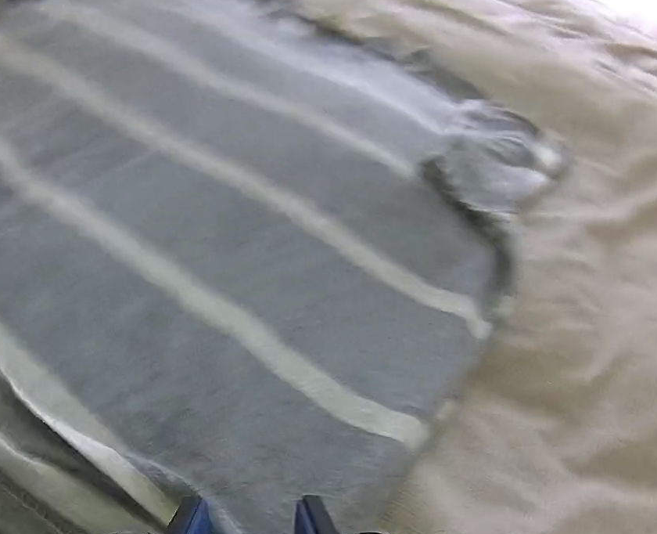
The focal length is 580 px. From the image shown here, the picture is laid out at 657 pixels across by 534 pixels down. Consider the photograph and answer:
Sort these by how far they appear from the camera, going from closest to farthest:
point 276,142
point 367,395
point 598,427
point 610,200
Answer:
point 367,395, point 598,427, point 276,142, point 610,200

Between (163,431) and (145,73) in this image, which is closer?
(163,431)

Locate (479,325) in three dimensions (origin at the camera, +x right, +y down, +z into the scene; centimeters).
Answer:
(7.4, 2.6, 27.7)

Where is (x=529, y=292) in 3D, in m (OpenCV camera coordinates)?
(0.111, 0.011, 0.311)

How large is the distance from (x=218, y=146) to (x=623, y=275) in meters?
0.274

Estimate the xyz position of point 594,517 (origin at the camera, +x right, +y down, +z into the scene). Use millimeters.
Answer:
(128, 108, 234)

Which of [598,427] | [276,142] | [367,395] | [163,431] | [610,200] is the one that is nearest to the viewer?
[163,431]

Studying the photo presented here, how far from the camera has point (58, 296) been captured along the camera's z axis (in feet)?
0.749

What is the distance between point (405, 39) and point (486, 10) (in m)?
0.308

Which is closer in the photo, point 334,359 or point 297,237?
point 334,359

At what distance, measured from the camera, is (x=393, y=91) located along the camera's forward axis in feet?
1.471

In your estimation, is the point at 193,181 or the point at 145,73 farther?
the point at 145,73

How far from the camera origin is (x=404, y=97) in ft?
1.454

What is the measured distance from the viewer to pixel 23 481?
0.164 meters

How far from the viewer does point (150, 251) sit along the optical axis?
260mm

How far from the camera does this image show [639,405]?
11.35 inches

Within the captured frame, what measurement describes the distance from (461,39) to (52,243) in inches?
18.91

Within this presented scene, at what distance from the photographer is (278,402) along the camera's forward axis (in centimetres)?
22.0

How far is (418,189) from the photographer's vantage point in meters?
0.343

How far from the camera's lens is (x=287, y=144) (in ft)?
1.134

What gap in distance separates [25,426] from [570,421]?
0.813 feet

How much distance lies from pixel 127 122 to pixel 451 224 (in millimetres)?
196

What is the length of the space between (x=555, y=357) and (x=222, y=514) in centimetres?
19.5
